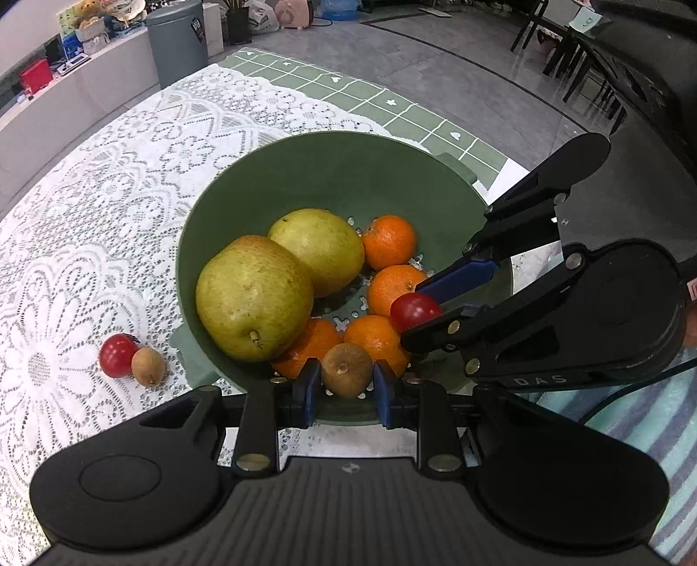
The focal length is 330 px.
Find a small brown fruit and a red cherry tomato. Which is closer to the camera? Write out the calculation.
Small brown fruit: pixel (347, 370), depth ≈ 14.4 cm
Red cherry tomato: pixel (415, 310), depth ≈ 18.1 cm
Depths: 14.4 < 18.1
Answer: small brown fruit
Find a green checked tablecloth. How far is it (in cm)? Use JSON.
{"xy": [392, 109], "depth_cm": 38.1}
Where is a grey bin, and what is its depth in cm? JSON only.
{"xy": [176, 42], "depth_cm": 87.0}
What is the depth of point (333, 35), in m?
1.467
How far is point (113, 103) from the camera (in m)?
0.965
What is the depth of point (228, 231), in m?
0.203
